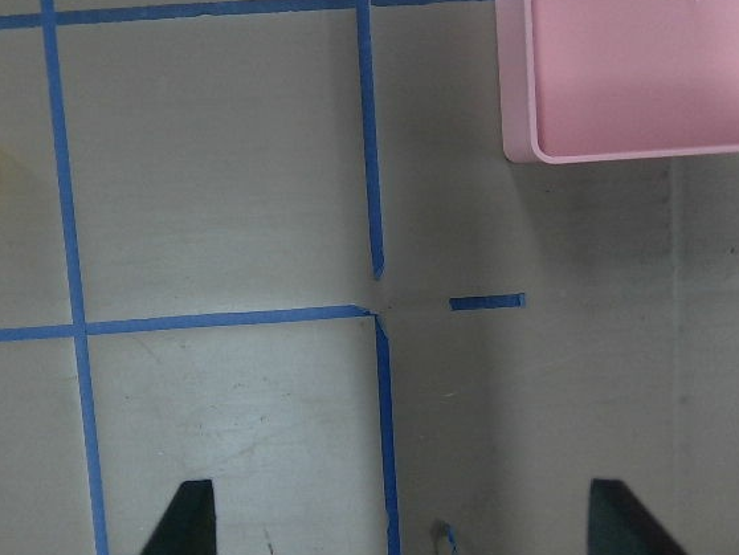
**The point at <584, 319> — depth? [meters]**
Depth: 0.498 meters.

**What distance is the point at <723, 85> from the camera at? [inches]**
That's 18.8 inches.

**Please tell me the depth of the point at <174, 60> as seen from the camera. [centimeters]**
Depth: 46.3 centimeters.

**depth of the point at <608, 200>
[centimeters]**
I'd estimate 48.7 centimeters.

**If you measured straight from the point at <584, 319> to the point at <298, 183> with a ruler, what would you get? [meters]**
Just about 0.254 meters.

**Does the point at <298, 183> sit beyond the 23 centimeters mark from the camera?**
yes

